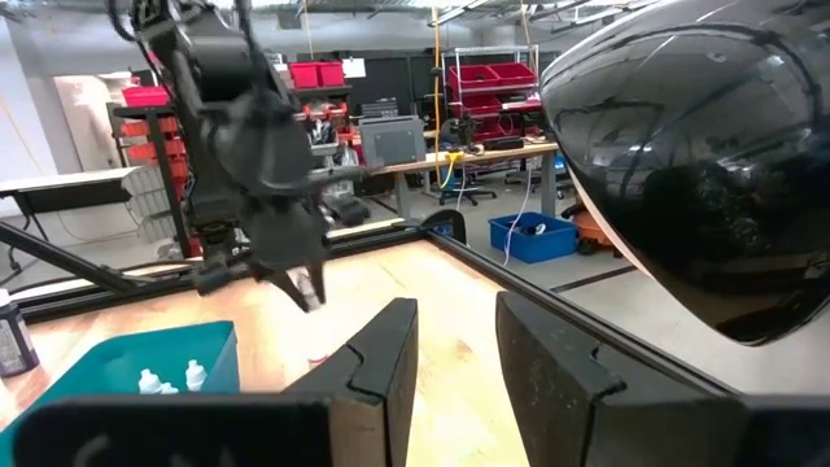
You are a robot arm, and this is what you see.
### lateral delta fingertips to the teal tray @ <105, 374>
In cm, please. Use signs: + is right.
-28.3

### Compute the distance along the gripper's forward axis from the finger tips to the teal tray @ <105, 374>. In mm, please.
201

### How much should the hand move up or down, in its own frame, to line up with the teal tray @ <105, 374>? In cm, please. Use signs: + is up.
-18.6

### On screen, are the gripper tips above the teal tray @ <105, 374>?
yes

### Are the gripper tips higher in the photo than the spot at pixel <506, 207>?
no

